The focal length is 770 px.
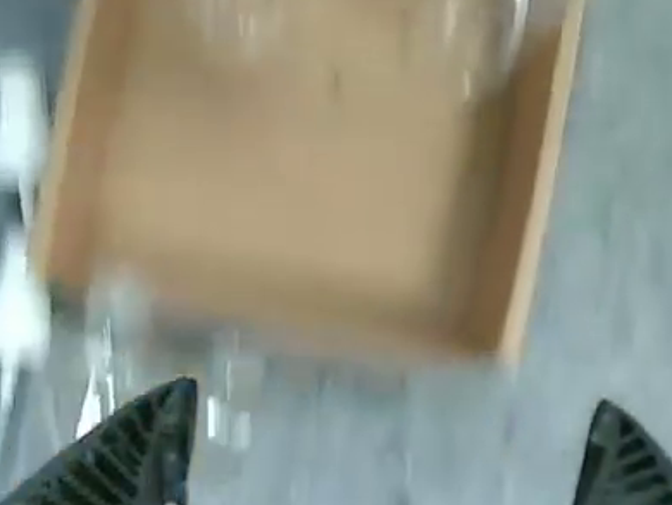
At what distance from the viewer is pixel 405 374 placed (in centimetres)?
27.5

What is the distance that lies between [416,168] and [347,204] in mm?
27

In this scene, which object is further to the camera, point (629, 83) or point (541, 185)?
point (629, 83)

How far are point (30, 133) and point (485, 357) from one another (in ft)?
0.541

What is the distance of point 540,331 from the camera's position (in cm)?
27.7

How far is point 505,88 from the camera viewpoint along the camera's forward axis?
0.276 m

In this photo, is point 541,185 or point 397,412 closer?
point 541,185

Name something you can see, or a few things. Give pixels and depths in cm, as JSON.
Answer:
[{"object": "box", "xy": [311, 169], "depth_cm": 27.4}]

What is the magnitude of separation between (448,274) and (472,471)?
0.069m

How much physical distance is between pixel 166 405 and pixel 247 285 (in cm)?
16.5

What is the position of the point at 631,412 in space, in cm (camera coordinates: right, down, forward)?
(10.1, 5.5, 27.7)

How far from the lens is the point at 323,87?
0.906 ft

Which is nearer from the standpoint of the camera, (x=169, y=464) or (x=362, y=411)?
(x=169, y=464)

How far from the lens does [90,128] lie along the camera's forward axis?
9.91 inches

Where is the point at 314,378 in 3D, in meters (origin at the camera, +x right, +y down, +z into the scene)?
(-0.008, 0.044, 0.274)

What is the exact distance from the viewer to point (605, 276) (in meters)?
0.278

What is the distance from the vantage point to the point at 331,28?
278 millimetres

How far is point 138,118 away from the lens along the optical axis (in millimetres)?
274
